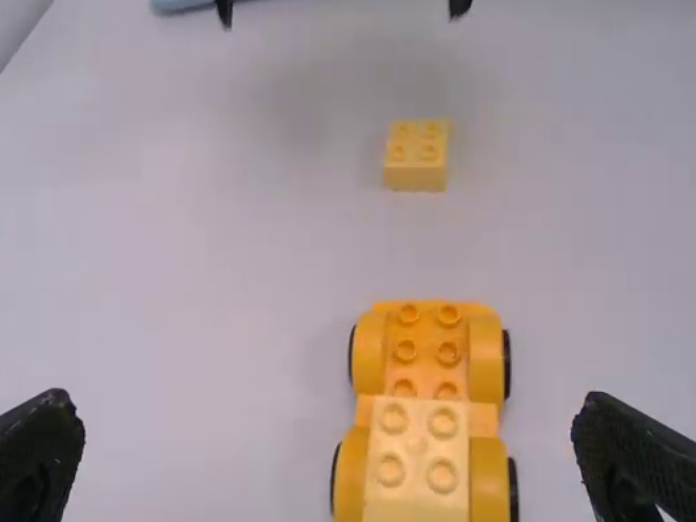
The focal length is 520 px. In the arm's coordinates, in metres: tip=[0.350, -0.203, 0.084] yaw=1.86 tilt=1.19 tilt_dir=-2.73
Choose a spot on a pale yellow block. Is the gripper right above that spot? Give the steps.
Pale yellow block: at (416, 492)
Going straight down, the gripper lands at: (403, 516)
Offset right in the image ≈ 0.004 m
Offset up in the image ≈ 0.007 m
Image right, in the arm's axes = (cos(yaw), sin(yaw)) = (cos(1.86), sin(1.86)) = (-0.285, 0.958)
Image up, in the arm's axes = (-sin(yaw), cos(yaw)) = (-0.958, -0.285)
Move = offset right × image right + offset up × image up = 0.004 × (-0.285, 0.958) + 0.007 × (-0.958, -0.285) = (-0.008, 0.002) m
New position = tip + move = (0.350, -0.203) + (-0.008, 0.002) = (0.342, -0.201) m
Distance to move = √((-0.008)² + 0.002²) = 0.008 m
Lined up (within 0.02 m)? 0.008 < 0.02, so yes
